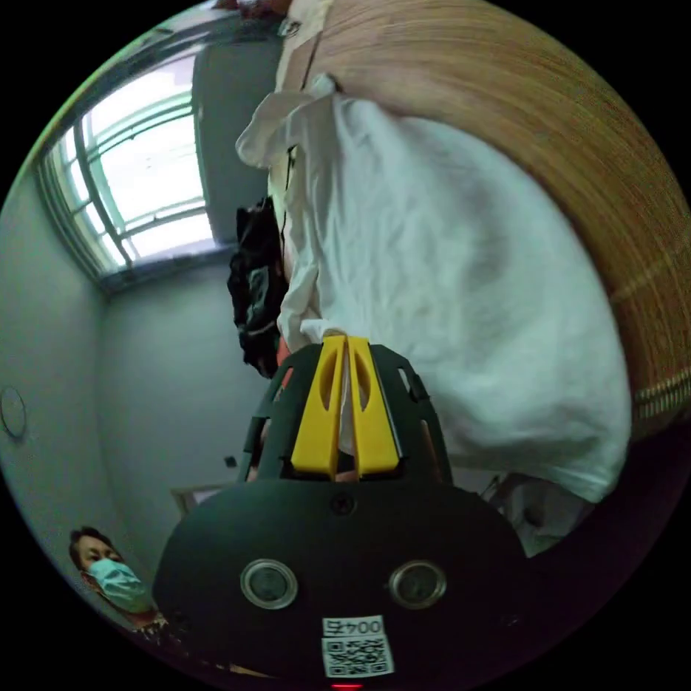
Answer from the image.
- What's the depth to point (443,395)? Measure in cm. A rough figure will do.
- Point (443,395) sits about 17cm away.
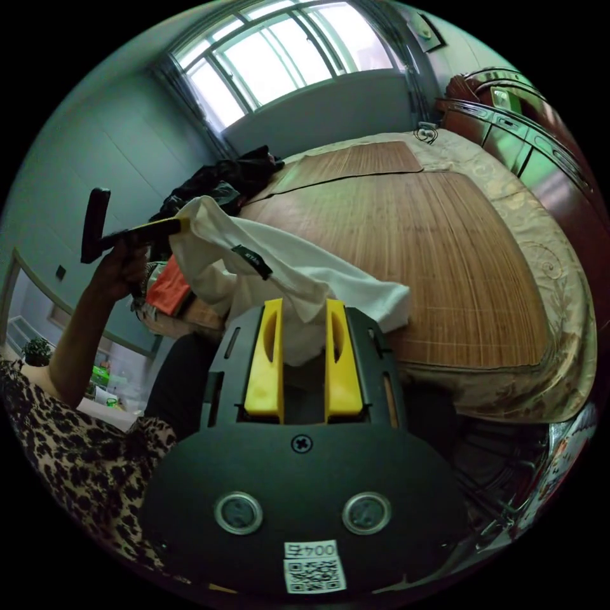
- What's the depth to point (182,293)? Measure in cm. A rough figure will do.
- Point (182,293) sits about 70cm away.
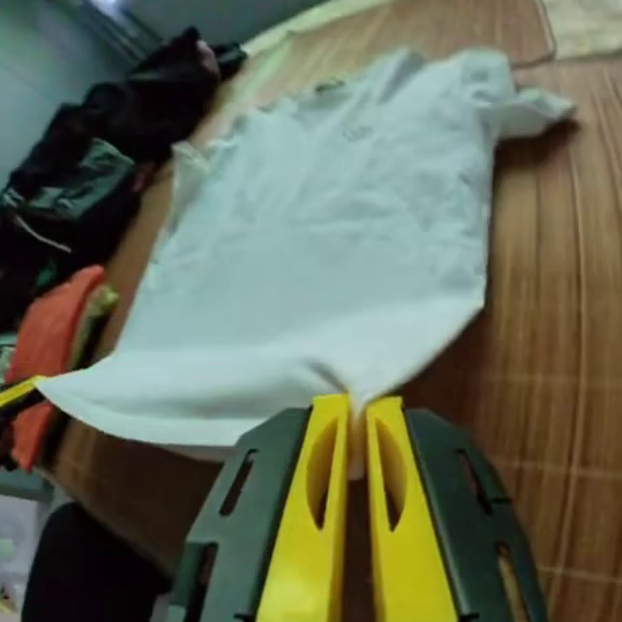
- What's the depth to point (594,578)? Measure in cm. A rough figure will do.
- Point (594,578) sits about 19cm away.
